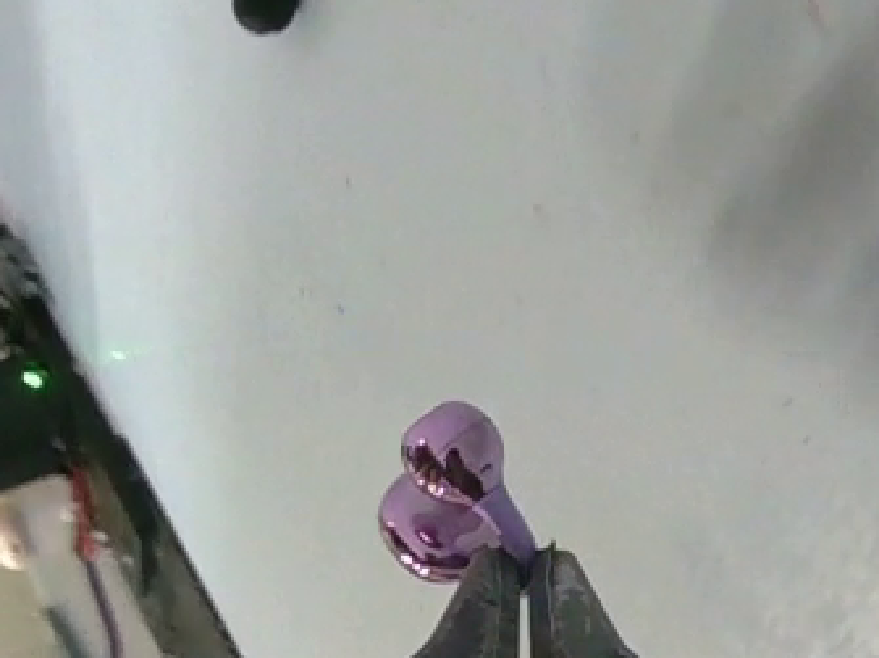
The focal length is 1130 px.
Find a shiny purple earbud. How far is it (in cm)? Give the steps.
Pixel: (452, 515)
Opposite edges: (381, 516), (501, 477)
Apparent size = sqrt((501 - 381)^2 + (516 - 477)^2) = 126 px
Actual size ≈ 1.7 cm
Distance = focal length * actual size / apparent size = 1130 * 1.7 / 126 = 15.2 cm
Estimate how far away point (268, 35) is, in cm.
24.2
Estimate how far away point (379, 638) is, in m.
0.31
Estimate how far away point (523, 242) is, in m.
0.19
